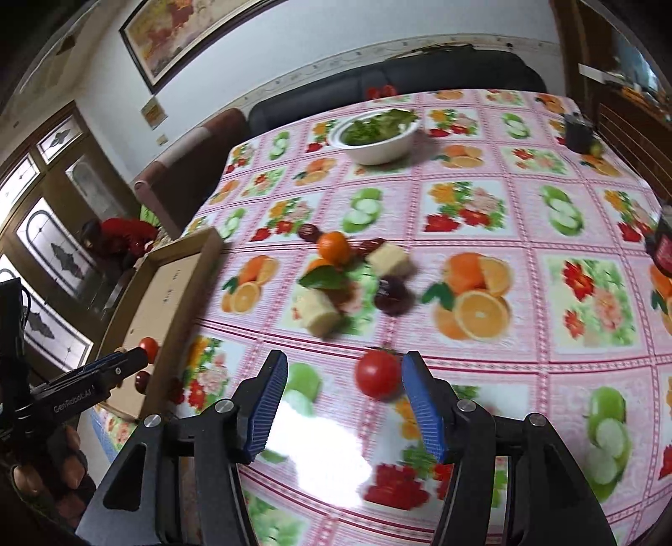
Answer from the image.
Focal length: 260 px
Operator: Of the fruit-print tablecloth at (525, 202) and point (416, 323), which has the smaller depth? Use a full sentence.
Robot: Between the fruit-print tablecloth at (525, 202) and point (416, 323), the one more in the foreground is point (416, 323).
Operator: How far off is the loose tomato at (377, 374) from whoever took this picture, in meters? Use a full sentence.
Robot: Seen from the camera, the loose tomato at (377, 374) lies at a depth of 0.161 m.
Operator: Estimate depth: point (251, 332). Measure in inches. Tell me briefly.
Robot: The camera sees point (251, 332) at a depth of 10.0 in.
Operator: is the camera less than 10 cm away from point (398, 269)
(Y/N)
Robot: N
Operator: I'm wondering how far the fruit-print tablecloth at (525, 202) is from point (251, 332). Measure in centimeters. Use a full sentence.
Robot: The estimated distance from the fruit-print tablecloth at (525, 202) to point (251, 332) is 33.9 cm.
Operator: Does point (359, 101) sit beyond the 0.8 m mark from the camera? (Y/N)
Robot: Y
